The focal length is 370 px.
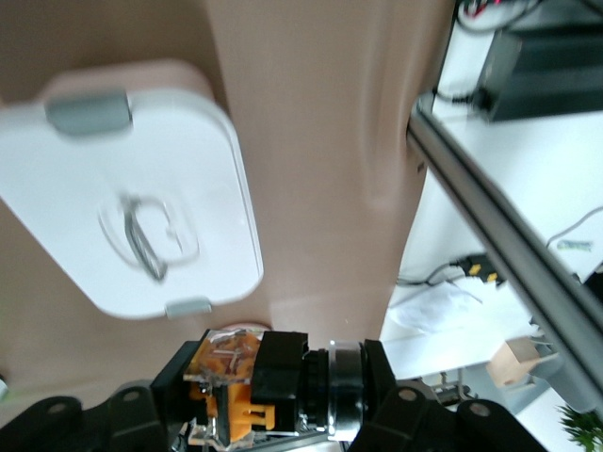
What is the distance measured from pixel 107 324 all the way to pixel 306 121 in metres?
0.613

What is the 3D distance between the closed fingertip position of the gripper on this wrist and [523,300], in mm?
279

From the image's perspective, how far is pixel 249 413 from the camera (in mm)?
125

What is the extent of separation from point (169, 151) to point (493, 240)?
0.342 m

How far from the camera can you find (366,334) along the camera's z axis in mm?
1082

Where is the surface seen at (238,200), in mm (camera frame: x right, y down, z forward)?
(-74, -34, 412)

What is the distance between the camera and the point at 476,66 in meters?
0.535

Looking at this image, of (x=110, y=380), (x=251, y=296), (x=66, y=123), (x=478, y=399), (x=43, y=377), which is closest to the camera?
(x=478, y=399)

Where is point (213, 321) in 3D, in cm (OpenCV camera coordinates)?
(-21.5, 21.6, 85.9)

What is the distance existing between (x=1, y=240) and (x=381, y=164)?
619 mm

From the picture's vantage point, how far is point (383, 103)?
53.6cm

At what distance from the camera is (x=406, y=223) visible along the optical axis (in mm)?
749

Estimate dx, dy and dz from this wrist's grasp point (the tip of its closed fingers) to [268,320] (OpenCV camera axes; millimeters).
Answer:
(-80, 163, 742)

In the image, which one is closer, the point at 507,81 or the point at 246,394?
the point at 246,394

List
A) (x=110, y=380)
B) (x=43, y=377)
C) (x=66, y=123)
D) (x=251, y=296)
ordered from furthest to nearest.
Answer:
(x=110, y=380) > (x=43, y=377) > (x=251, y=296) > (x=66, y=123)

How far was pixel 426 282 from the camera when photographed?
948mm

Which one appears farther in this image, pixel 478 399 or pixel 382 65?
pixel 382 65

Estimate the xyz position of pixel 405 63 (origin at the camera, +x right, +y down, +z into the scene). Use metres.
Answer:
(0.139, -0.229, 0.499)

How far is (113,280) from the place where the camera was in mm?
462

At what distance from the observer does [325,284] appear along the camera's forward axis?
844 millimetres

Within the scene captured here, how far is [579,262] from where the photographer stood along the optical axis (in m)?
1.064

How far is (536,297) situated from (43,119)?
456 mm

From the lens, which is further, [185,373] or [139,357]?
[139,357]

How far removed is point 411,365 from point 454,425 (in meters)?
1.405

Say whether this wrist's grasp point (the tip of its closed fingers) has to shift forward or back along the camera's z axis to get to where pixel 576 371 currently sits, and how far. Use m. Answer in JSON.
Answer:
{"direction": "forward", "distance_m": 0.120}

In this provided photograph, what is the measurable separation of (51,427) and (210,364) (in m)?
0.048

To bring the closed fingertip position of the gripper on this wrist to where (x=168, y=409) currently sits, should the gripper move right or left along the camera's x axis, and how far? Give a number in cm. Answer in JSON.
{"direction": "left", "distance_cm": 3.4}
